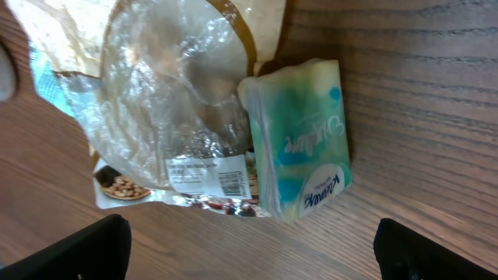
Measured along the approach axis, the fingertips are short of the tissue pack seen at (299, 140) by 0.040 m.
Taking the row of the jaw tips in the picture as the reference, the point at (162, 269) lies below it.
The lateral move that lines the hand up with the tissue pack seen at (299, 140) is 0.025 m right.
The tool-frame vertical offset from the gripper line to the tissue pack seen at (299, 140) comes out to 0.018 m up.
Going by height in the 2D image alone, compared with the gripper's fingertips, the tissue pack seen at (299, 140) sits higher.
